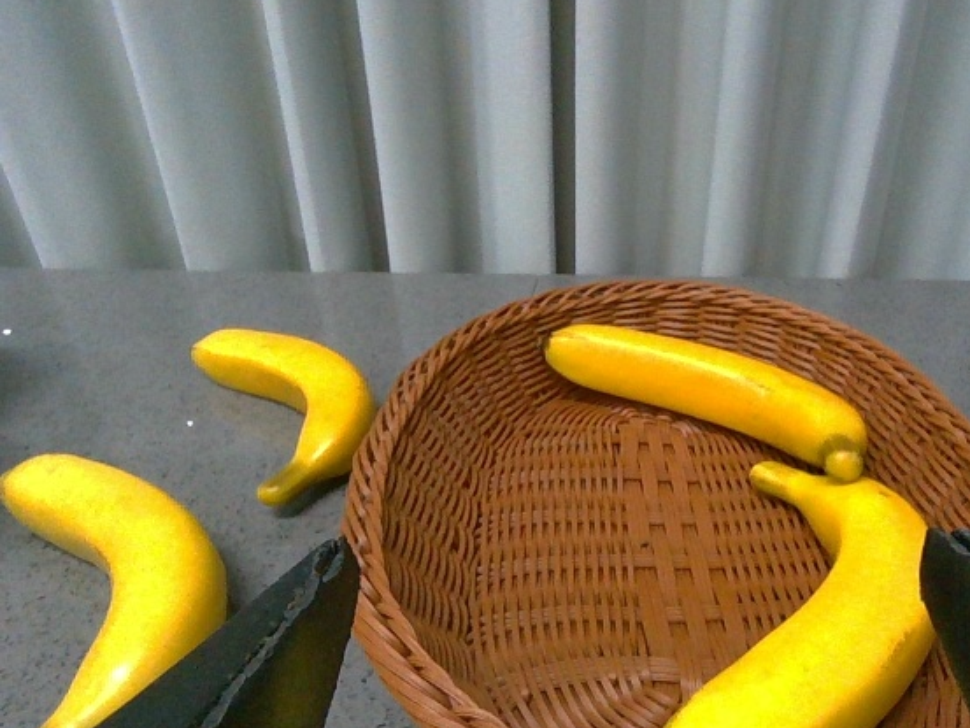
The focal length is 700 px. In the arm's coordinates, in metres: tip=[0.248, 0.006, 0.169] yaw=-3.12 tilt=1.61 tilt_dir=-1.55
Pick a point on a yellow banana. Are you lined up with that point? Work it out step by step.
Yellow banana: at (774, 720)
Spot straight below the gripper: below the image
Gap right in the image ≈ 0.049 m
Gap up in the image ≈ 0.051 m
Image right, in the arm's axes = (cos(yaw), sin(yaw)) = (cos(-3.12), sin(-3.12)) = (-1.000, -0.022)
Image up, in the arm's axes = (-sin(yaw), cos(yaw)) = (0.022, -1.000)
Move = gap right × image right + gap up × image up = 0.049 × (-1.000, -0.022) + 0.051 × (0.022, -1.000) = (-0.048, -0.052) m
New position = tip + move = (0.248, 0.006) + (-0.048, -0.052) = (0.200, -0.046) m
Length of the move = √((-0.048)² + (-0.052)²) = 0.071 m
Lined up (within 0.02 m)? 0.071 ≥ 0.02, so no
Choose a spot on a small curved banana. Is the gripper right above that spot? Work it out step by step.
Small curved banana: at (299, 372)
Spot straight below the gripper: below the image
Gap right in the image ≈ -0.163 m
Gap up in the image ≈ 0.282 m
Image right, in the arm's axes = (cos(yaw), sin(yaw)) = (cos(-3.12), sin(-3.12)) = (-1.000, -0.022)
Image up, in the arm's axes = (-sin(yaw), cos(yaw)) = (0.022, -1.000)
Move = gap right × image right + gap up × image up = -0.163 × (-1.000, -0.022) + 0.282 × (0.022, -1.000) = (0.169, -0.278) m
New position = tip + move = (0.248, 0.006) + (0.169, -0.278) = (0.417, -0.272) m
Length of the move = √(0.169² + (-0.278)²) = 0.325 m
Lined up (within 0.02 m)? 0.325 ≥ 0.02, so no
